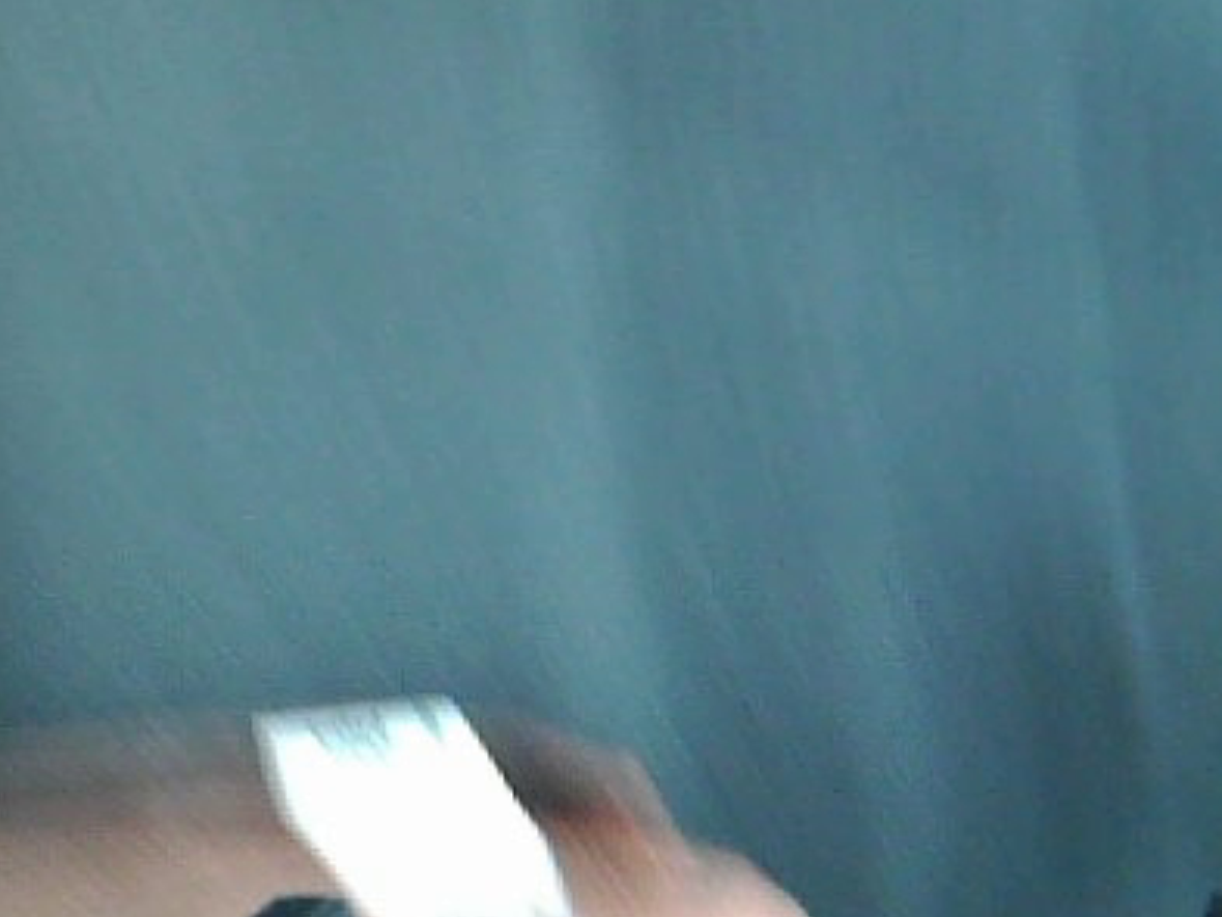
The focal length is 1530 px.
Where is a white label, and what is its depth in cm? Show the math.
Position in the image: (411, 815)
Edge pixels: (330, 876), (494, 769)
Size in the image = sqrt((494 - 330)**2 + (876 - 769)**2) = 196 px
Real size ~ 3.3 cm
Depth = focal length * real size / size in the image = 1530 * 3.3 / 196 = 25.8 cm
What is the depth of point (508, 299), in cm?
28.3
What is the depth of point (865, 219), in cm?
35.7
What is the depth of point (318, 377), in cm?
25.3
